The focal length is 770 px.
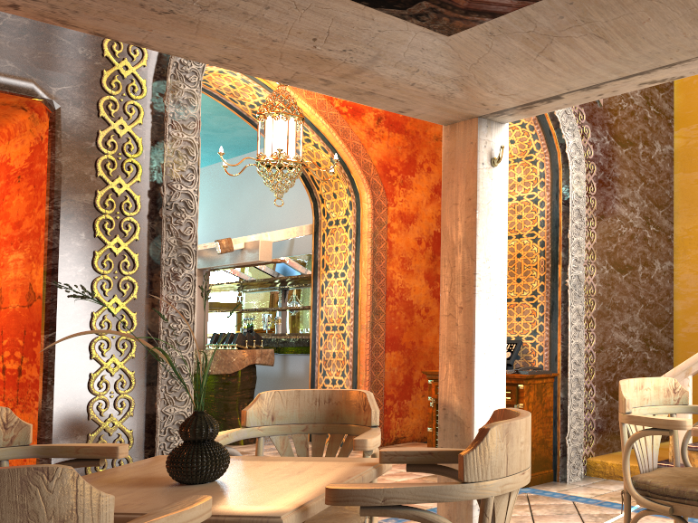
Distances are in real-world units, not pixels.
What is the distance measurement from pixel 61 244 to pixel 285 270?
7.64 m

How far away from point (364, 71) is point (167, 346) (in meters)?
2.42

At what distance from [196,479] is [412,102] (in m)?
1.80

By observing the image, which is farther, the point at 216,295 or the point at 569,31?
the point at 216,295

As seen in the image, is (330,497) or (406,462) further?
(406,462)

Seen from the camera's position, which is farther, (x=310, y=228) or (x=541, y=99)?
(x=310, y=228)

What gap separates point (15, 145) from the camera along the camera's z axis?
17.3 ft

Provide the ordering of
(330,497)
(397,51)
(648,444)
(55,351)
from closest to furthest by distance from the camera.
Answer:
(330,497) < (397,51) < (648,444) < (55,351)

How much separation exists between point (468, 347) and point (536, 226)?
415cm

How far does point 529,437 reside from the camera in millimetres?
2386

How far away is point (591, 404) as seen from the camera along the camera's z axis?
7.33 meters

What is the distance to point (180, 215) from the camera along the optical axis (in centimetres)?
500

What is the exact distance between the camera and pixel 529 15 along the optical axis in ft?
8.79

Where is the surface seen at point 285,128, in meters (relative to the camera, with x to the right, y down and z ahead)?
(-0.61, -1.30, 8.02)

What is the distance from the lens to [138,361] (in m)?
4.91

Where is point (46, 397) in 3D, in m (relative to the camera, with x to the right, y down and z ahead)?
(-1.57, 0.75, 4.63)

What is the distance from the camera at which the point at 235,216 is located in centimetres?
1387

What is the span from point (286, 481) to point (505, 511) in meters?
0.76

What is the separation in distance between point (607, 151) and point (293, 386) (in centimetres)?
629

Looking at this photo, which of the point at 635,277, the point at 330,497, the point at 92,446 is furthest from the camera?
the point at 635,277

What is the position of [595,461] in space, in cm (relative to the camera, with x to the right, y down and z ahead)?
(240, 196, 716)

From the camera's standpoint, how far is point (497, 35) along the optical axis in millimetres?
2854

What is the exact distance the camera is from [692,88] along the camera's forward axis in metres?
8.34
